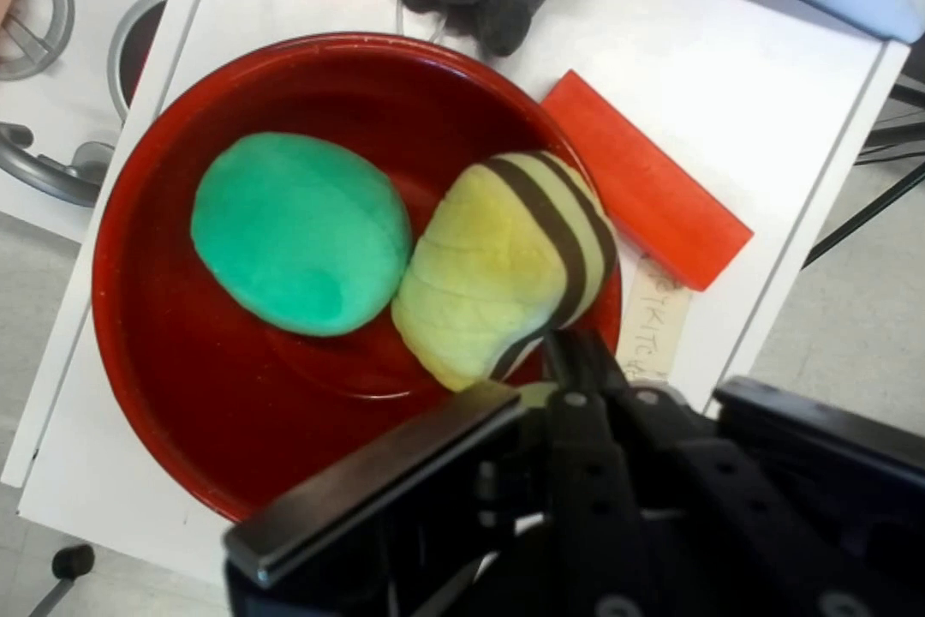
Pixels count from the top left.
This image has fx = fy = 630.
### How long is the toy, as best you can tell in cm?
7.5 cm

### Is the toy's width under 10 cm? Return a boolean.
True

